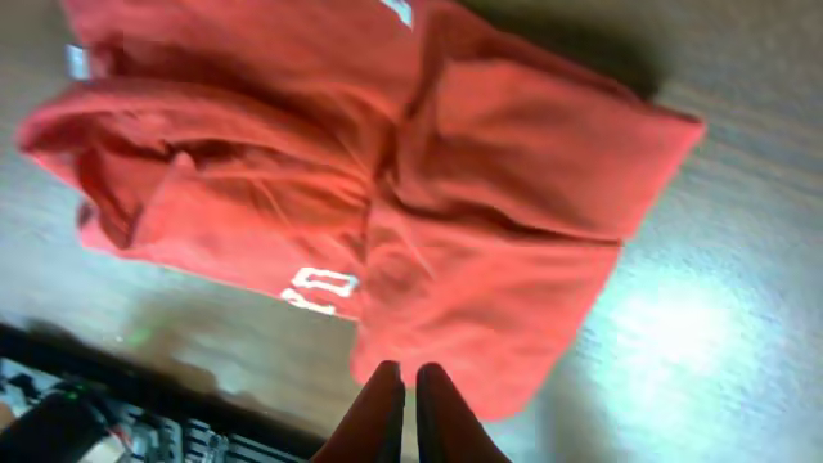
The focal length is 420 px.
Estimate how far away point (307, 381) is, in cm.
34.6
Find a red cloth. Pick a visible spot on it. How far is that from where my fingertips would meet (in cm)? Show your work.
Where the fingertips would meet: at (407, 383), depth ≈ 9.5 cm
Red cloth: at (352, 136), depth ≈ 22.8 cm
Ahead = object depth - fingertip depth = 22.8 - 9.5 = 13.3 cm
Right of the fingertips ≈ -3.0 cm
Down from the fingertips ≈ -8.6 cm
Distance = √(ahead² + right² + down²) = √(13.3² + (-3.0)² + (-8.6)²) = 16.1 cm
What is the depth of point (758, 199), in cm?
21.6
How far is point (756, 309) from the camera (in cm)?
24.0
